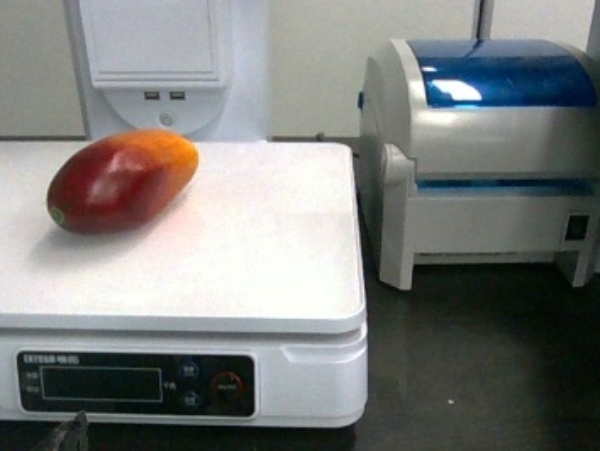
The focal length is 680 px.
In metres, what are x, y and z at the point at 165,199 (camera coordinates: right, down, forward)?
(-0.089, -0.017, 0.454)

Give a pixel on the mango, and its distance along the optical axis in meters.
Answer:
(122, 178), 0.423 meters

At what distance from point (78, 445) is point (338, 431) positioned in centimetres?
33.0

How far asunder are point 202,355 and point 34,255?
13.5cm

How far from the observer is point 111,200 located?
41.7cm

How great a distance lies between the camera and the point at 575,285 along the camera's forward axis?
0.555 metres

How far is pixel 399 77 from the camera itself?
0.528 metres

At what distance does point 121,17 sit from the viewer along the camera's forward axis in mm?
608

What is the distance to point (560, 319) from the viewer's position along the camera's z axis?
1.695ft

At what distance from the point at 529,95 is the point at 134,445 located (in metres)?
0.361

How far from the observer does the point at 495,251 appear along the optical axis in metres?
0.539

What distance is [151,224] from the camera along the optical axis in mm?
460

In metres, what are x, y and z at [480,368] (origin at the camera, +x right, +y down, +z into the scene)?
(0.123, 0.098, 0.461)

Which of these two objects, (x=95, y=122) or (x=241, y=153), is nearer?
(x=241, y=153)

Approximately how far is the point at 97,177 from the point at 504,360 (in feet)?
0.974

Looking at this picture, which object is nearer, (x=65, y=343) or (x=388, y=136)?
(x=65, y=343)

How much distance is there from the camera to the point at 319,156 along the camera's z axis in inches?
22.69

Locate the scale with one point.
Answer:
[234,272]

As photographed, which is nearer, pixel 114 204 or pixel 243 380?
pixel 243 380
